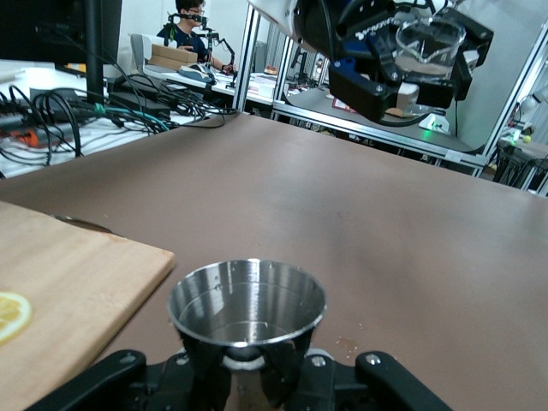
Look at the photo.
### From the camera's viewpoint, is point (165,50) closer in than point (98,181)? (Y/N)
N

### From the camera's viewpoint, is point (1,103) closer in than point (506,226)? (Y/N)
Y

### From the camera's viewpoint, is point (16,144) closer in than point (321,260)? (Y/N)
N

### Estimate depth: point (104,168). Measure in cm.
approximately 57.8 cm

